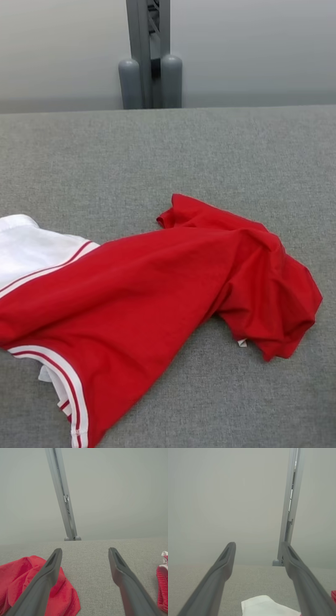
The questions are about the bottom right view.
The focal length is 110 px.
**What depth does the camera see the garment located at (267, 608) at in mm? Just the number.**
243

**Check whether the distance from the camera to the point at (205, 531) exceeds 2000 millimeters. (yes/no)**
No.

**Is the point at (242, 572) or the point at (310, 539) the nearer one?**
point at (242, 572)

